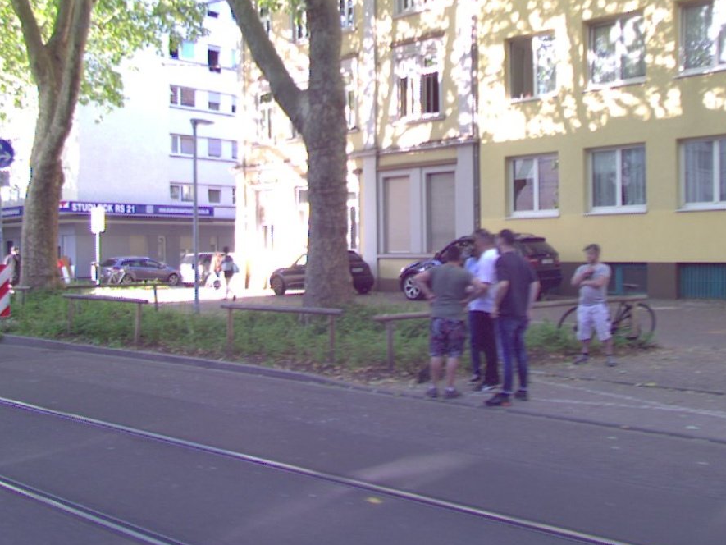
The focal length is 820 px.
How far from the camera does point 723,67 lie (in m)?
19.6

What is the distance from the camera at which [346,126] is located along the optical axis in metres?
13.9

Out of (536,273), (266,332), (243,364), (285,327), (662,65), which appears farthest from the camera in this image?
(662,65)

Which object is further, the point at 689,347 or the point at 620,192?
the point at 620,192

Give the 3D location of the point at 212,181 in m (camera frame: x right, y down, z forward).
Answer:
(-8.98, -5.29, 49.34)

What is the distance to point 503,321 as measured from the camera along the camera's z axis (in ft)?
27.6

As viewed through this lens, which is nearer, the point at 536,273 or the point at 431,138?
the point at 536,273

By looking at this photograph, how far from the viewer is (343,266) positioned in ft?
46.1

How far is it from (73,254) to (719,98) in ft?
110

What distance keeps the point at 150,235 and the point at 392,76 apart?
2323 centimetres

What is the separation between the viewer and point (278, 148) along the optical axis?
3142cm

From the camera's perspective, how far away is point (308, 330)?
42.5 feet

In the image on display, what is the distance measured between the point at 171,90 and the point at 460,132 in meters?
27.1

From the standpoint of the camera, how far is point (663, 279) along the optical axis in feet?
67.4

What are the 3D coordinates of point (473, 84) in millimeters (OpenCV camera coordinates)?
(3375, -5556, 24615)

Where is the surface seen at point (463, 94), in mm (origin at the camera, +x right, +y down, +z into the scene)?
(3119, -5306, 24914)

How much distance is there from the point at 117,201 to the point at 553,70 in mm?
28790

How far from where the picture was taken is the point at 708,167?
20.1 m

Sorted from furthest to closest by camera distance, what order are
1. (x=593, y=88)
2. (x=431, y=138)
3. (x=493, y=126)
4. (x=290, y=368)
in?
1. (x=431, y=138)
2. (x=493, y=126)
3. (x=593, y=88)
4. (x=290, y=368)

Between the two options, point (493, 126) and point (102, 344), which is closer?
point (102, 344)

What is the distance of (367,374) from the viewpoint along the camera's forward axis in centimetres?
1038

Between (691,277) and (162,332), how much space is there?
13.2 meters

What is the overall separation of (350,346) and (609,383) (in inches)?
176
